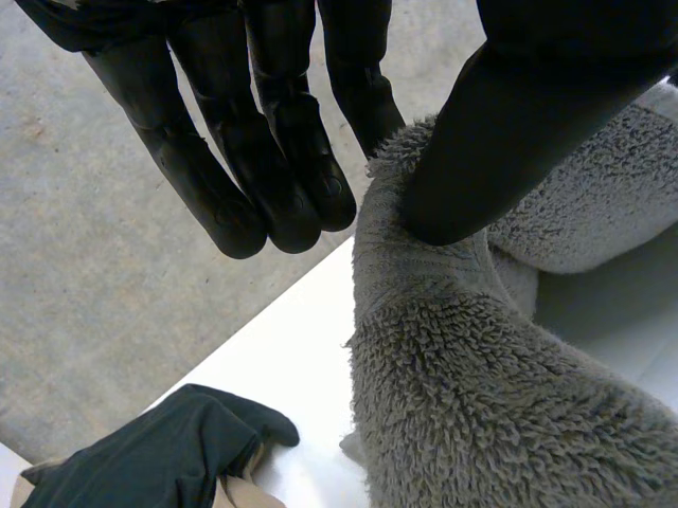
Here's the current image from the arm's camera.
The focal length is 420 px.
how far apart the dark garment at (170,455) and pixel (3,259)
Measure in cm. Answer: About 46.1 centimetres.
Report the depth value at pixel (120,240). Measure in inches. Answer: About 24.7 inches.
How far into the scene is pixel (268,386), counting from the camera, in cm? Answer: About 50.7 centimetres.
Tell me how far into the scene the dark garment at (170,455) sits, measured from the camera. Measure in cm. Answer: About 28.9 centimetres.
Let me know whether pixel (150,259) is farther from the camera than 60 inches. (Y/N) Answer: N.
